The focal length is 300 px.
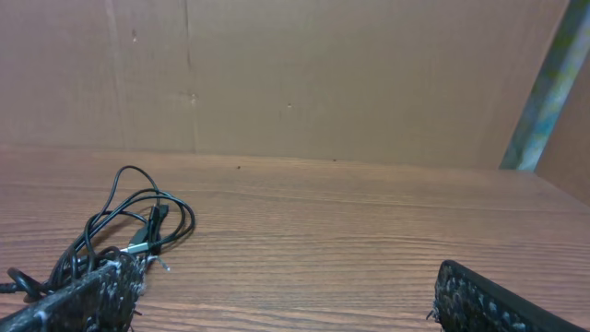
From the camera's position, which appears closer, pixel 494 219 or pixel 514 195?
pixel 494 219

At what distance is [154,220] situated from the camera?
394mm

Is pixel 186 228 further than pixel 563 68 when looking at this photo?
No

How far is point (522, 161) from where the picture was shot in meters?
0.635

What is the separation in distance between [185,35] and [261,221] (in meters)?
0.370

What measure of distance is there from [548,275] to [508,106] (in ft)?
1.169

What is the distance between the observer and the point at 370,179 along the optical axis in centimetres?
56.3

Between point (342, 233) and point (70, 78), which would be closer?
point (342, 233)

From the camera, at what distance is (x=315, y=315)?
29.3 centimetres

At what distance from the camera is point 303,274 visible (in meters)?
0.343

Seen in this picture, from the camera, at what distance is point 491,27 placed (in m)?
0.530

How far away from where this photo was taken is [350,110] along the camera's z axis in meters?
0.595

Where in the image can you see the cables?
(129, 227)

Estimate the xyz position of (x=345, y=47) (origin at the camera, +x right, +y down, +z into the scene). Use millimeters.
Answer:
(97, -215, 548)

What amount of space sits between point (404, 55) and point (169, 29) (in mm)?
434

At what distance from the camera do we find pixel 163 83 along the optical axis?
57.9 cm

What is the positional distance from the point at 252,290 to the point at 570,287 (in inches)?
14.40

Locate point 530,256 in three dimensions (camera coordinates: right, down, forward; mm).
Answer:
(312, 121, 388)
